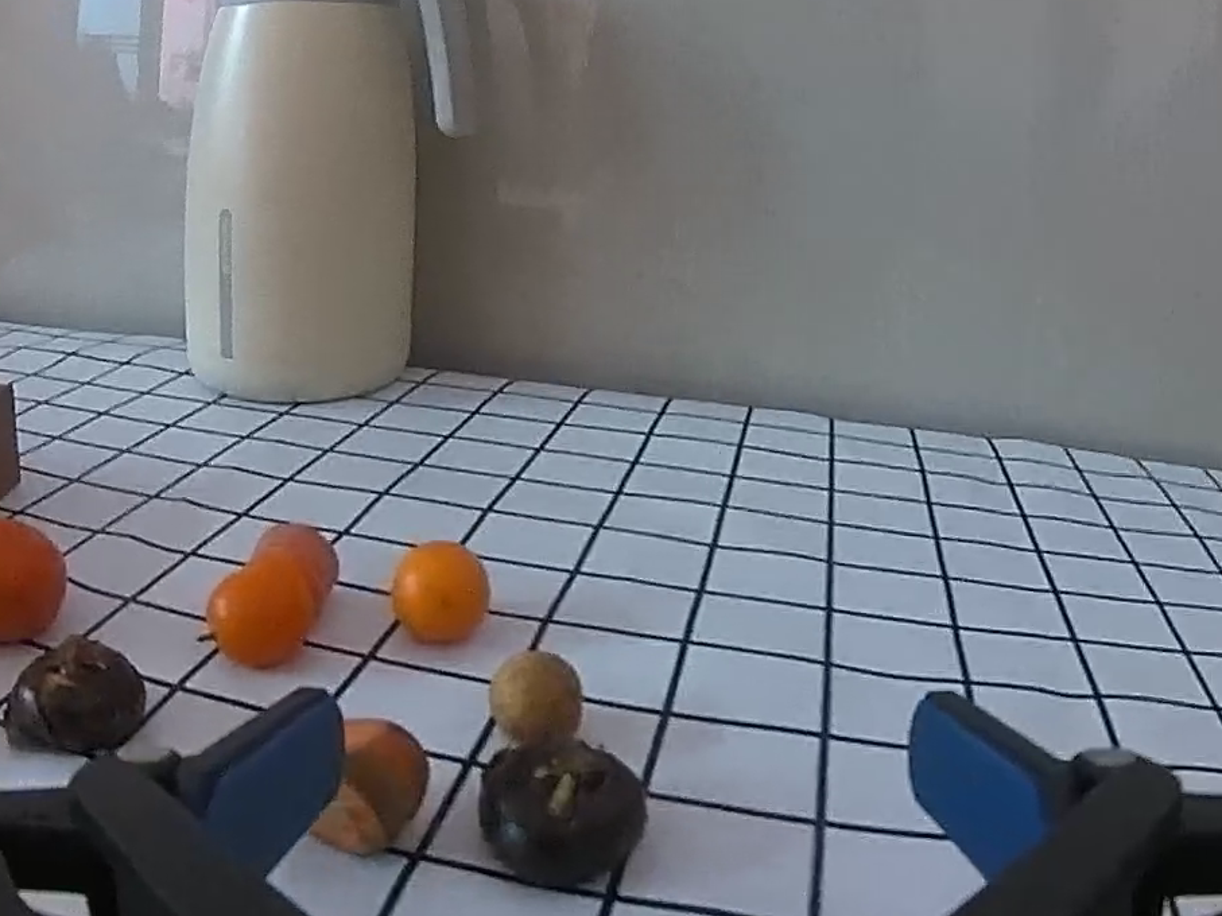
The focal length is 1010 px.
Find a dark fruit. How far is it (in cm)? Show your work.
Pixel: (562, 810)
Edge pixels: (481, 827), (644, 797)
Apparent size = √((644 - 481)² + (827 - 797)²) = 166 px
Physical size ≈ 3.9 cm
Distance = focal length × physical size / apparent size = 1010 × 3.9 / 166 = 23.7 cm
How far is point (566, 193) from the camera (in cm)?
58.5
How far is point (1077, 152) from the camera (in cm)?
52.4
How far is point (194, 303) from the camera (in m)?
0.524
